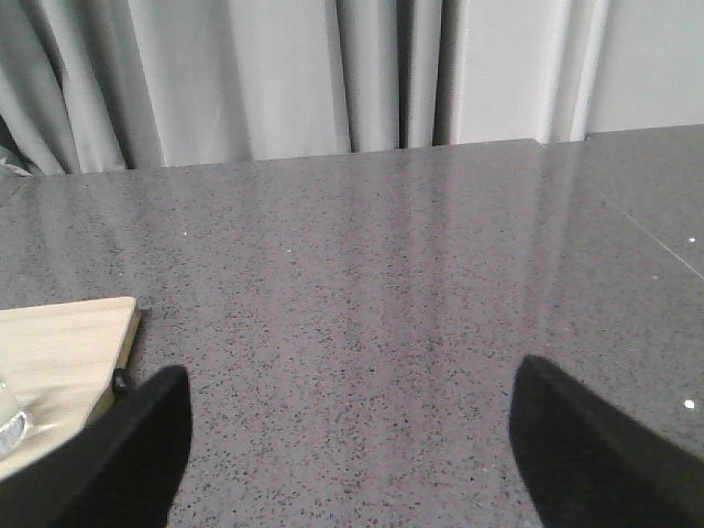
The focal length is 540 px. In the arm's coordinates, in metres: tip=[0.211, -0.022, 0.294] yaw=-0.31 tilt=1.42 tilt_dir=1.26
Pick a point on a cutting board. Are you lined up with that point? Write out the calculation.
Cutting board: pixel (62, 351)
Spot straight below the gripper: below the picture
Offset right in the picture ≈ -0.211 m
Offset up in the picture ≈ 0.216 m
Picture right, in the arm's axes = (cos(yaw), sin(yaw)) = (cos(-0.31), sin(-0.31)) = (0.952, -0.305)
Picture up, in the arm's axes = (-sin(yaw), cos(yaw)) = (0.305, 0.952)
Move = offset right × picture right + offset up × picture up = -0.211 × (0.952, -0.305) + 0.216 × (0.305, 0.952) = (-0.135, 0.270) m
Target = tip + move = (0.211, -0.022) + (-0.135, 0.270) = (0.076, 0.248) m
Distance to move = √((-0.135)² + 0.270²) = 0.302 m
Lined up (within 0.02 m)? 0.302 ≥ 0.02, so no
